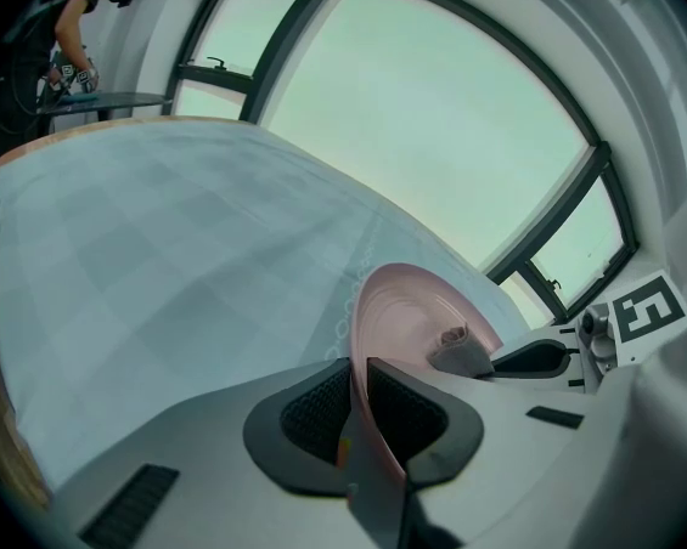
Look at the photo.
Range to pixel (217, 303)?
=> approximately 11.3 centimetres
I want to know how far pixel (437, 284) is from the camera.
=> approximately 22.0 centimetres
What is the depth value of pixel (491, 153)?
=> approximately 61.2 centimetres
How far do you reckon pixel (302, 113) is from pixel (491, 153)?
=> approximately 96.6 centimetres
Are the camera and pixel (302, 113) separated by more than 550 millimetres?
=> yes
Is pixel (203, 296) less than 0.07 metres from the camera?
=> no
